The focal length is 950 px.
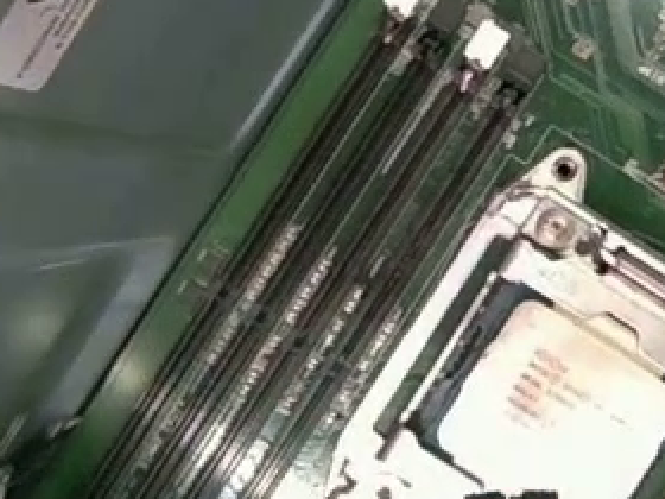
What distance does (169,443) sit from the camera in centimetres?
22.6

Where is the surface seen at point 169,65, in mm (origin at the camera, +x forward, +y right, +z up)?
(153, -26, 30)

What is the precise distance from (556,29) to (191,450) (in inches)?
5.03

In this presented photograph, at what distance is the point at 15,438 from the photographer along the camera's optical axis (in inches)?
8.70

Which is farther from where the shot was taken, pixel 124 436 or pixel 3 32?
pixel 124 436

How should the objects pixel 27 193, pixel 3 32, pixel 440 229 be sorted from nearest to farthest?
pixel 3 32 < pixel 27 193 < pixel 440 229

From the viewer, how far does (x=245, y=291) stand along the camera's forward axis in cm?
22.2

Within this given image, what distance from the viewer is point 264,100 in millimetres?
214

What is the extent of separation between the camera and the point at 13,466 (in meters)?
0.22

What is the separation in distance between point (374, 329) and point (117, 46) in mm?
105

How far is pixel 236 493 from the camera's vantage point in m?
0.23

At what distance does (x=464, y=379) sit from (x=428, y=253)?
0.096ft

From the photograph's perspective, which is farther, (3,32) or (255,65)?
(255,65)

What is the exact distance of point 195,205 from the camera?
21.7cm

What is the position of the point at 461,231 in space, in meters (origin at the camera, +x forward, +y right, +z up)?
(0.214, 0.030, 0.004)

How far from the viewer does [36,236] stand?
0.499ft

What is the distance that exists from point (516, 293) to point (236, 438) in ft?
0.24

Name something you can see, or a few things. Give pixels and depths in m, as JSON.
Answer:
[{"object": "cpu", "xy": [561, 400], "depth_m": 0.205}]
